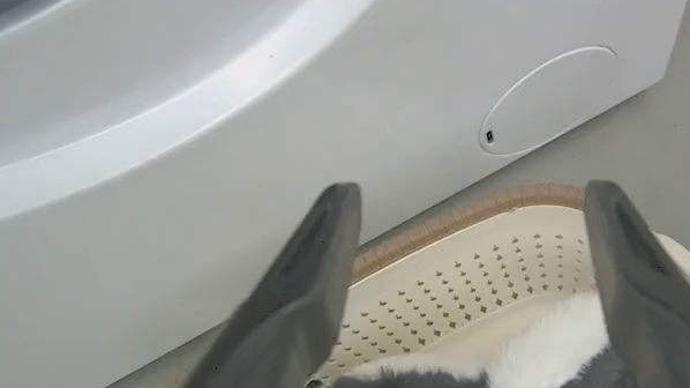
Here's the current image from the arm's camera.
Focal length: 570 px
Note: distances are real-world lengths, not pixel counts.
Between the spot at [160, 236] and the spot at [218, 215], what's the distance? Reply in plain English.
=> Roughly 33 mm.
Compute the norm of the vector from the spot at [385, 166] to the spot at [127, 357]. Reply in plain English.
=> Roughly 256 mm.
Estimate the camera's range to the spot at [160, 236]. Reply in plain English.
=> I'd estimate 355 mm.
I want to know how far the spot at [90, 226] is from the spot at [53, 274]. Reply in plain English.
=> About 46 mm, straight-line.
